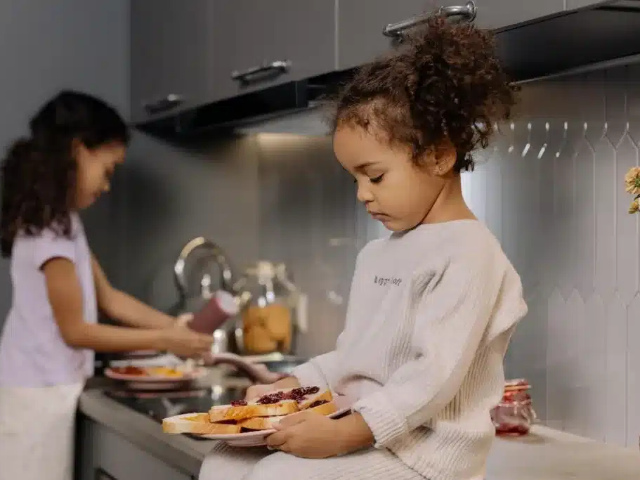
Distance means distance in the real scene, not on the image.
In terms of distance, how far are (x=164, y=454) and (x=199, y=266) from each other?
1056 mm

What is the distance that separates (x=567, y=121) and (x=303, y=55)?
1.51ft

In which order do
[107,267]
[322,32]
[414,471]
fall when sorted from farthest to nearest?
1. [107,267]
2. [322,32]
3. [414,471]

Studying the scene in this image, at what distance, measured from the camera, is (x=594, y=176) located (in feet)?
5.01

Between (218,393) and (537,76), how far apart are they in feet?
3.10

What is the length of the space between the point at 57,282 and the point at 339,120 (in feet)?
3.52

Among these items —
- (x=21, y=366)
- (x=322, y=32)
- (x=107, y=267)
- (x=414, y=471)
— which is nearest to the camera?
(x=414, y=471)

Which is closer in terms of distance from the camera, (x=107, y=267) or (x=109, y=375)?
(x=109, y=375)

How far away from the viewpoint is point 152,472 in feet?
5.62

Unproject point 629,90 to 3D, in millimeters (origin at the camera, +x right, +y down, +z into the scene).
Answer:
(463, -224, 1459)

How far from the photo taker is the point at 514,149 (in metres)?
1.70

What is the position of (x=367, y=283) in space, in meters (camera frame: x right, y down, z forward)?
(0.06, 0.05, 1.21)

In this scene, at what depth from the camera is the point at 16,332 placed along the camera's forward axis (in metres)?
2.12

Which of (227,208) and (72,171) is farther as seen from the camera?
(227,208)

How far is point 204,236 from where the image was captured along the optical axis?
8.55 ft

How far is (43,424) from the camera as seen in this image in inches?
80.8

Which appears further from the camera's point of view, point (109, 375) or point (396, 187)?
point (109, 375)

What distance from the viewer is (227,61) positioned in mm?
1997

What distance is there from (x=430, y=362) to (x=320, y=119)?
119 centimetres

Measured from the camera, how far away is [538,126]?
64.9 inches

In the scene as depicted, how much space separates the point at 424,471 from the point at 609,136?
0.70m

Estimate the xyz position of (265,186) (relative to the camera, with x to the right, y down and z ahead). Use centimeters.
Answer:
(-15, -14, 260)

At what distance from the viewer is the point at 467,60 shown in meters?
1.07
